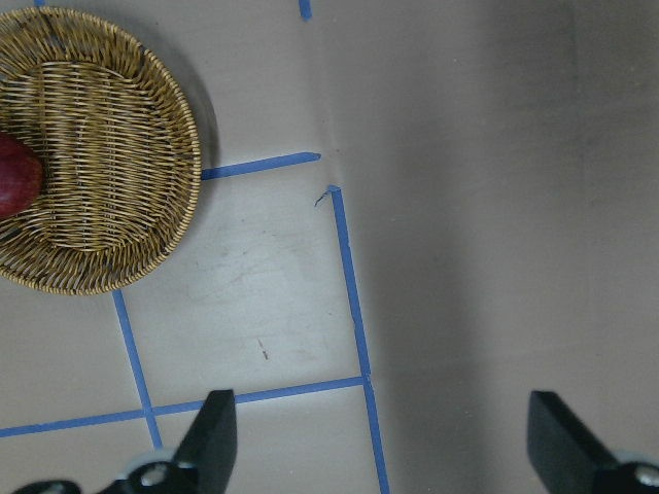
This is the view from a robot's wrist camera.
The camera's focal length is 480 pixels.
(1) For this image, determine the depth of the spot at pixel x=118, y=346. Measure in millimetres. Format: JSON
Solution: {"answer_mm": 492}
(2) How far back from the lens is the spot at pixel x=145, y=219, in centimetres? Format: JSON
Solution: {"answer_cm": 46.2}
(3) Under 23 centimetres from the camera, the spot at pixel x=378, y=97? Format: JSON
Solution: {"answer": false}
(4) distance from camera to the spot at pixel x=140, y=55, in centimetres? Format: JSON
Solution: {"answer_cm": 40.5}
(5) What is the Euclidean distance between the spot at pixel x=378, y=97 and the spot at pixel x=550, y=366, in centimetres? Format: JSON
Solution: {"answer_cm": 32.6}
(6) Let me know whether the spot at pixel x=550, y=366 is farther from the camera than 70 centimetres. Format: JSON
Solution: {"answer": false}
